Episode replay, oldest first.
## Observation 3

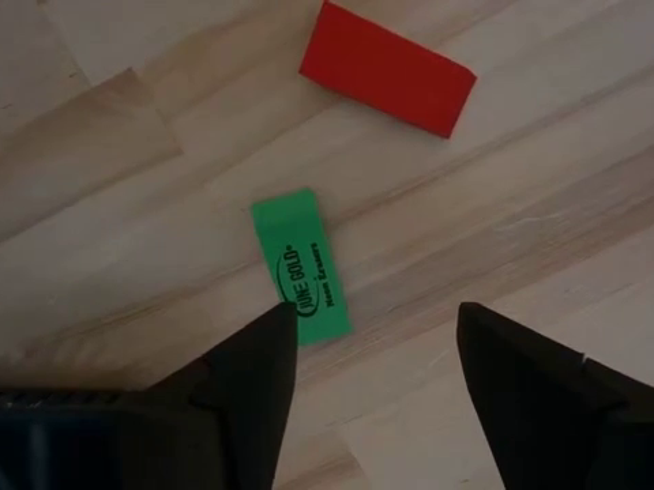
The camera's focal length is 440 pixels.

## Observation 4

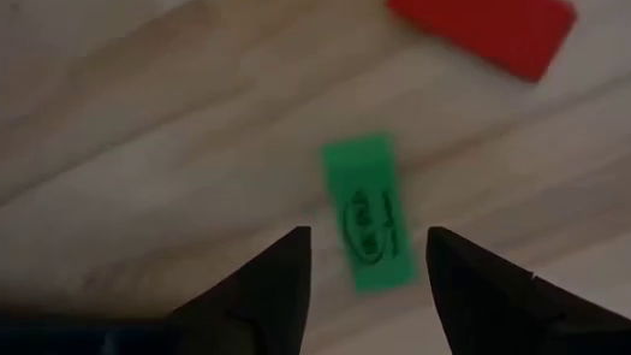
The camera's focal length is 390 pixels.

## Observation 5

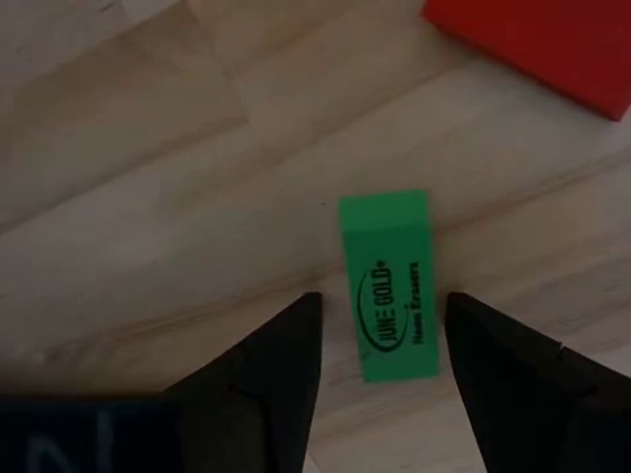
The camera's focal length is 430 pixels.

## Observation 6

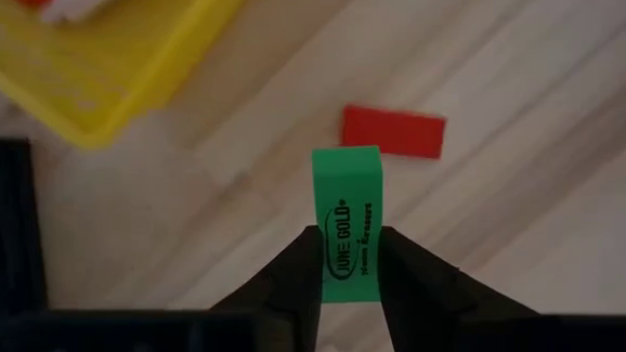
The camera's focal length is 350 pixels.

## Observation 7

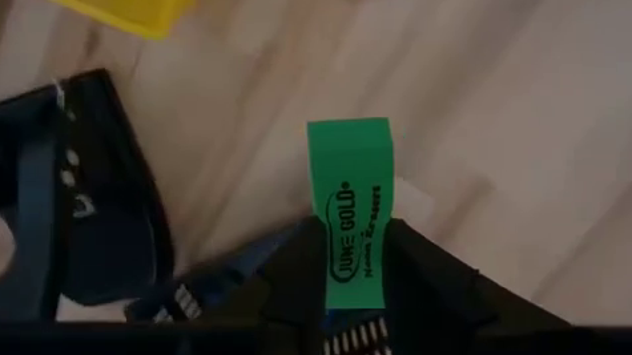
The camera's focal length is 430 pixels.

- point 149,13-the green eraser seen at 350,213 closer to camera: The green eraser seen at 350,213
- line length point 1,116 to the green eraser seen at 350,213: 242 mm
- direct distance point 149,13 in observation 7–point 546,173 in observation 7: 238 mm
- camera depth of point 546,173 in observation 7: 259 mm
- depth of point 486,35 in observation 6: 163 mm
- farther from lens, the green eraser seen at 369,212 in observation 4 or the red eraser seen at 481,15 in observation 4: The green eraser
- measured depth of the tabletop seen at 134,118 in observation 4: 115 mm
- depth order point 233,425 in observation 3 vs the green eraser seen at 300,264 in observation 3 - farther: The green eraser seen at 300,264 in observation 3
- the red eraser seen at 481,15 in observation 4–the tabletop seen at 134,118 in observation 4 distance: 100 mm
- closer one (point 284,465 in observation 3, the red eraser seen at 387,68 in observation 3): The red eraser seen at 387,68 in observation 3
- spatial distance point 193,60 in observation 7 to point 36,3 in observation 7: 94 mm
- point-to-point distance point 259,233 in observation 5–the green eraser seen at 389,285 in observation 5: 33 mm
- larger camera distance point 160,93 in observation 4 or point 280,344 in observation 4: Point 160,93 in observation 4
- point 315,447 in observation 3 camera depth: 168 mm
